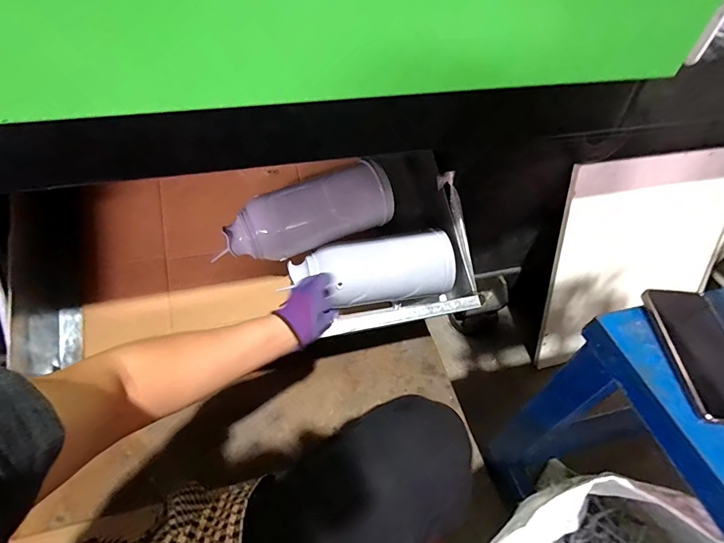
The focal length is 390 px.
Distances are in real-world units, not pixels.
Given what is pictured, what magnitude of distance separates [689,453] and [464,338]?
0.86m

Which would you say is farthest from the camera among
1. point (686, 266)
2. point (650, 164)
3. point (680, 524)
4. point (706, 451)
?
point (686, 266)

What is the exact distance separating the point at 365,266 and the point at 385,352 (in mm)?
281

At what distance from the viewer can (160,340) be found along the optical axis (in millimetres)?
438

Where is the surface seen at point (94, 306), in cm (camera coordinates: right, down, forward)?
(-58.7, 7.7, 85.0)

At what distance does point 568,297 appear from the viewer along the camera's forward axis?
1047 mm

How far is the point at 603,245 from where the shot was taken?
39.71 inches

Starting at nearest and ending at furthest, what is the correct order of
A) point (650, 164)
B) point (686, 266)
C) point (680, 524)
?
point (680, 524), point (650, 164), point (686, 266)

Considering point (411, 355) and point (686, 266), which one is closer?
point (411, 355)

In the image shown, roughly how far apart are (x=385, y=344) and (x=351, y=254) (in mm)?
298

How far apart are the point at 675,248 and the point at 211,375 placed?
1256 mm

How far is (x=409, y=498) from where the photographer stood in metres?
0.38

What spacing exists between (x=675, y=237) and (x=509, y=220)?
517 millimetres

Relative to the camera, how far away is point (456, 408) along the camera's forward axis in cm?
92.4

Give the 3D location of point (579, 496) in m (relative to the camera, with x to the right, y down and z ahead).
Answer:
(0.280, 0.290, 0.499)

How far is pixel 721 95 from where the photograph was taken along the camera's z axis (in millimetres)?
666

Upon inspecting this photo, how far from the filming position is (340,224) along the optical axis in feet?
2.76

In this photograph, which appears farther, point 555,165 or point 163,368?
point 555,165

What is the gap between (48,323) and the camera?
2.703ft

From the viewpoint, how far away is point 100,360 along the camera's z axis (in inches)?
15.09

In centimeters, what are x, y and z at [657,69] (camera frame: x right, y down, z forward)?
(39.8, -27.2, 52.1)

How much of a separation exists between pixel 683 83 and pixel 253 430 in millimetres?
1051

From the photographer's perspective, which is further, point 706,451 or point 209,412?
point 209,412
